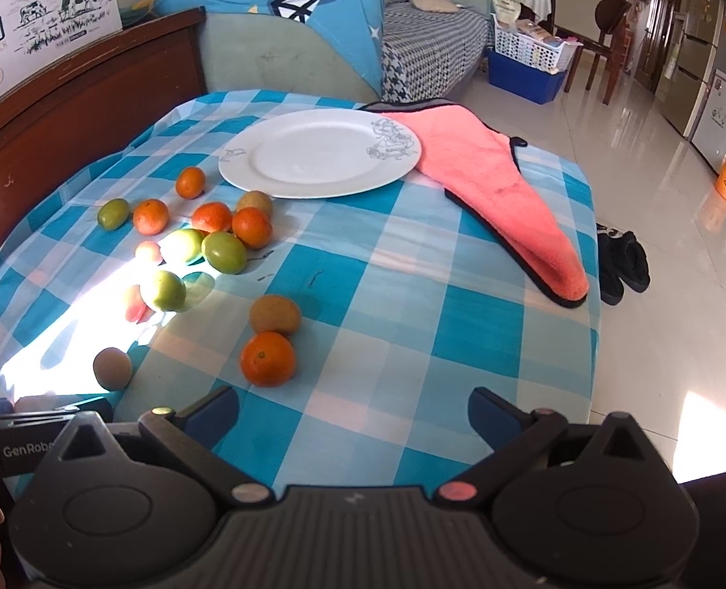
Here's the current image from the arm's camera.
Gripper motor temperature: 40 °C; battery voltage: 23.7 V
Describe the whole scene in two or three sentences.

A gripper reaches over a table covered with a blue and white checked cloth, where round orange, green and brown fruits are scattered on the left. A plate and a pink cloth with dark edging lie toward the back. Beyond the table are a shiny tiled floor, a pair of dark shoes and some household furniture.

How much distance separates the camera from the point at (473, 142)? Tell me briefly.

Roughly 309 millimeters from the viewpoint.

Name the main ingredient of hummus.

Chickpeas.

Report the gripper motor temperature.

The gripper motor temperature is 40 °C.

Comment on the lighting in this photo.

The room is lit by daylight, with overexposed patches of sunlight on the left of the table and on the floor.

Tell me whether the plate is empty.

Yes, it's empty.

